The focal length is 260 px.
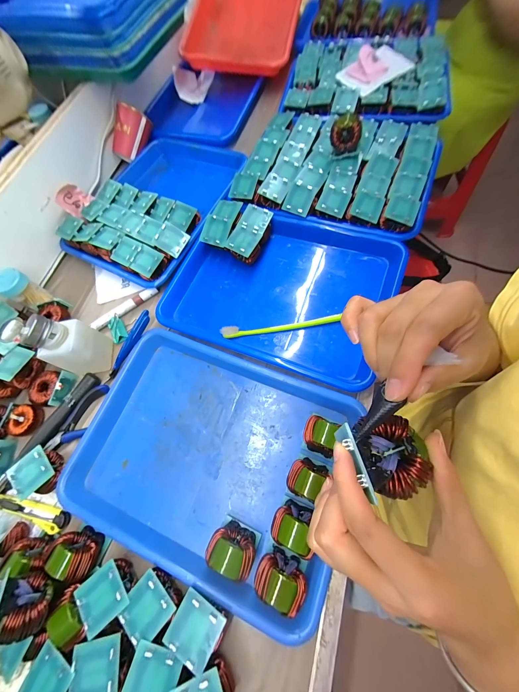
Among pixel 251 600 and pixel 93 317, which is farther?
pixel 93 317

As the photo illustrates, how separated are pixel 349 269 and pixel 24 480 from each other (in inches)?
20.55

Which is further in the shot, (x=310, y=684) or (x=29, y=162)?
(x=29, y=162)

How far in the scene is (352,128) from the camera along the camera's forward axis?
422mm

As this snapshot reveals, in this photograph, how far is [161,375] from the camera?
38.8cm

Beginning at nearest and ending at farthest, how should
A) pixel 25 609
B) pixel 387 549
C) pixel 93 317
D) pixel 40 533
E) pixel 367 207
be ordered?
1. pixel 387 549
2. pixel 25 609
3. pixel 40 533
4. pixel 367 207
5. pixel 93 317

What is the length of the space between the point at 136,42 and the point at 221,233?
0.375 m

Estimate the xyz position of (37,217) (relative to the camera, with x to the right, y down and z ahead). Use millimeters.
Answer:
(-389, -225, 461)

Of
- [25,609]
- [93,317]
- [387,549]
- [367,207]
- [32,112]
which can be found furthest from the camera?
[32,112]

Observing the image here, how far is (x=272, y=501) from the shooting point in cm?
31.4

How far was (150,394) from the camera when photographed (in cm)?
37.9

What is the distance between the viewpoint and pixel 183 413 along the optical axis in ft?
1.196

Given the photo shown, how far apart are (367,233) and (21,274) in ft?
1.820

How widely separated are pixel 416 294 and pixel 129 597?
378mm

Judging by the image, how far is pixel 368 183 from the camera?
0.418 m

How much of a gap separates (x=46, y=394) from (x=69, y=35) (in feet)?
1.951

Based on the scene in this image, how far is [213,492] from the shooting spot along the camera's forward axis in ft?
1.065

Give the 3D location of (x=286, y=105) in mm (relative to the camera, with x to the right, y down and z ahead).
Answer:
(59, -527, 578)

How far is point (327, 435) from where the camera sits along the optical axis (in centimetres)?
28.8

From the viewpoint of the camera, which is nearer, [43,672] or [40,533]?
[43,672]

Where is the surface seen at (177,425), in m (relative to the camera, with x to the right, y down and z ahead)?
(-0.112, 0.108, 0.359)

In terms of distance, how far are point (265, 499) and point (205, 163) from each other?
0.635 metres

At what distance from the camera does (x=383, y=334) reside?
157 mm
